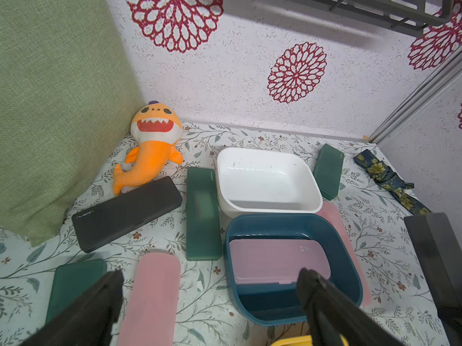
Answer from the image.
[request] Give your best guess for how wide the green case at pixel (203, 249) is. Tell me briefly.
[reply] Roughly 6.6 cm.
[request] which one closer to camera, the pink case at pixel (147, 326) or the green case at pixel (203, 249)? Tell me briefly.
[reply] It's the pink case.
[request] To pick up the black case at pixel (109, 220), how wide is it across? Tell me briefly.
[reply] 7.0 cm
